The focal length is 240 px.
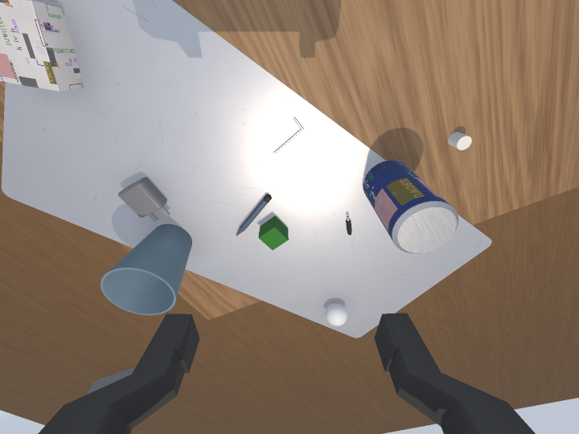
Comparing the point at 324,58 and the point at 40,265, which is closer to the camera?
the point at 324,58

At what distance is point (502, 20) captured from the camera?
0.831 feet

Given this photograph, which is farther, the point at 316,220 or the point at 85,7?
the point at 316,220

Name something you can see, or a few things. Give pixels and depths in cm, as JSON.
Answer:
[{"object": "block", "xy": [273, 233], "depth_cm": 35.9}, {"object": "cylinder", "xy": [459, 141], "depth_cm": 30.1}, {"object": "plug", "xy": [348, 225], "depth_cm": 38.2}, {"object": "pencil", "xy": [254, 214], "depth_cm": 36.6}, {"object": "hex key", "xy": [293, 137], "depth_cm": 31.2}, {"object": "cup", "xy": [156, 260], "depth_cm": 30.9}]

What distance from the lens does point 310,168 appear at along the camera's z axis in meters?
0.338

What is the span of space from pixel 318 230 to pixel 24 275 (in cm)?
233.2

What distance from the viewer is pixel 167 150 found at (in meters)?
0.322

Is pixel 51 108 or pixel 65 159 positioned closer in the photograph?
pixel 51 108

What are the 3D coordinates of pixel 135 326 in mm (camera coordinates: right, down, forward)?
(-1289, 919, 2041)

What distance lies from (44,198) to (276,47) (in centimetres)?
39.1

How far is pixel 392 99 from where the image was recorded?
0.293m

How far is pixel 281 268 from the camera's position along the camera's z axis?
0.441 metres

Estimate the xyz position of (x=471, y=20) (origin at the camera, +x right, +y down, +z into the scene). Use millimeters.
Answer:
(189, -204, 253)

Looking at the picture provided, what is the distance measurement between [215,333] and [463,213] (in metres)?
2.199

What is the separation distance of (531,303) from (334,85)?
265.3 centimetres

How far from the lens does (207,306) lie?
0.498 metres

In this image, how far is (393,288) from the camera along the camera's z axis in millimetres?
476

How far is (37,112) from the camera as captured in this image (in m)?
0.295
